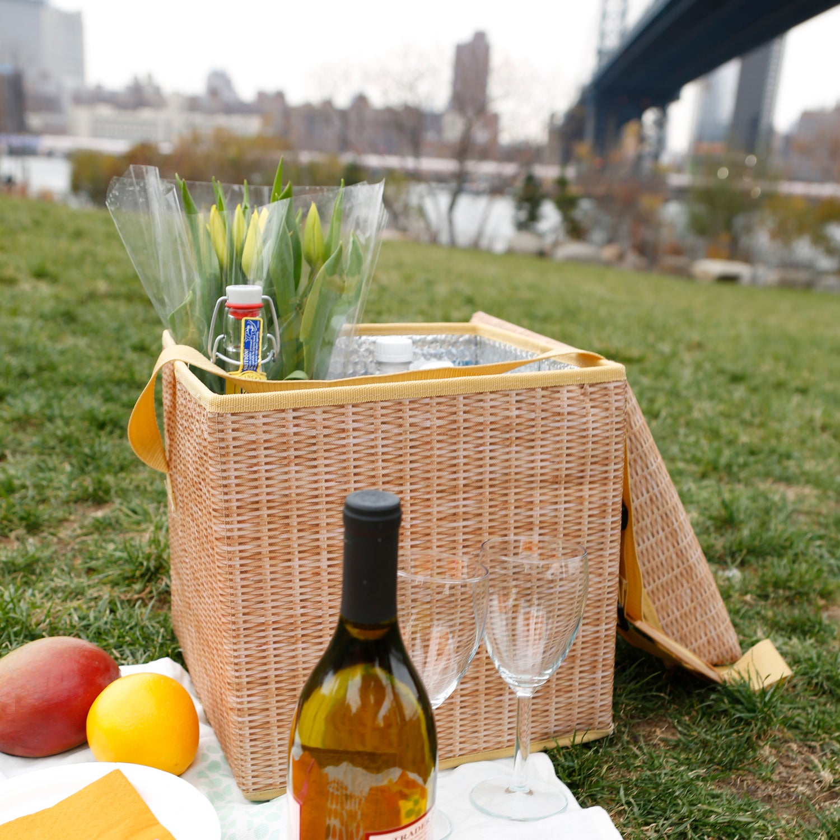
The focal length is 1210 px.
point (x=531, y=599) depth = 79.7 cm.
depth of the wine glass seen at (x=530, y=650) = 80.4 cm.
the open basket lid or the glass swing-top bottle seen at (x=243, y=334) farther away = The open basket lid.
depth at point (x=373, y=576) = 63.8 cm.
